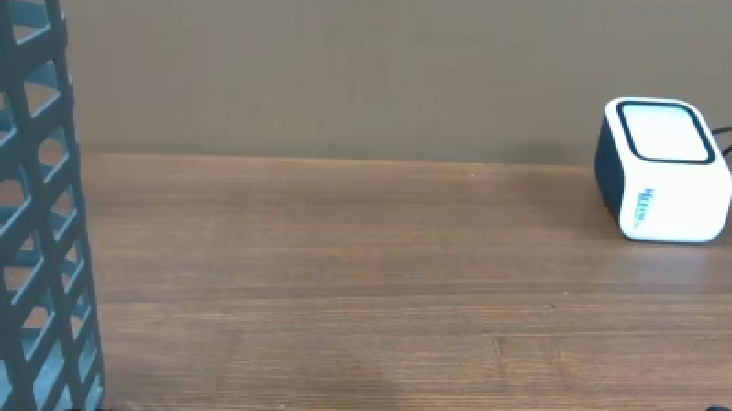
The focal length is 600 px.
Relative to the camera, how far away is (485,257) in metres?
0.464

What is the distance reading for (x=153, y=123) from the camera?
637 millimetres

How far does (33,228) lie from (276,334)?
0.190 metres

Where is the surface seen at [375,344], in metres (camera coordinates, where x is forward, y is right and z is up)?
(0.373, 0.006, -0.088)

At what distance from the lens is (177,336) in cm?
38.1

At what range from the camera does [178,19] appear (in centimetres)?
58.5

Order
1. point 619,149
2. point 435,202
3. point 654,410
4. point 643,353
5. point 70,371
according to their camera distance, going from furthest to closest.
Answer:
1. point 435,202
2. point 619,149
3. point 643,353
4. point 654,410
5. point 70,371

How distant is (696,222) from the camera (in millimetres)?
476

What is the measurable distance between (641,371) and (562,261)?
4.85 inches

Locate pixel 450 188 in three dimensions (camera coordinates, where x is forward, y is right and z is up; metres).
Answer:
(0.573, 0.082, 0.016)

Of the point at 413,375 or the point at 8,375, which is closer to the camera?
the point at 8,375

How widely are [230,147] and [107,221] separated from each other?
0.172m

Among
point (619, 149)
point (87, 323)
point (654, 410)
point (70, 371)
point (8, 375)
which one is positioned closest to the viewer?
point (8, 375)

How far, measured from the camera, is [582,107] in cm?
60.6

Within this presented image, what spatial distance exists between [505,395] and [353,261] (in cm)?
16.6

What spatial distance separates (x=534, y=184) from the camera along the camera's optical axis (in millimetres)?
580

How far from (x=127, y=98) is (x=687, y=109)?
21.35 inches

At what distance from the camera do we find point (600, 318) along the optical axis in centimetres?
39.6

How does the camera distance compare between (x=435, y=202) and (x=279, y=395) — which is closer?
(x=279, y=395)

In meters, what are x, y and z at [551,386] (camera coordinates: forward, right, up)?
(0.341, 0.109, -0.107)

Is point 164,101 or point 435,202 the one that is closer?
point 435,202

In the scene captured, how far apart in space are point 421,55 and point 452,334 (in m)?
0.311

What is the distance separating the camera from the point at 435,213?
527mm
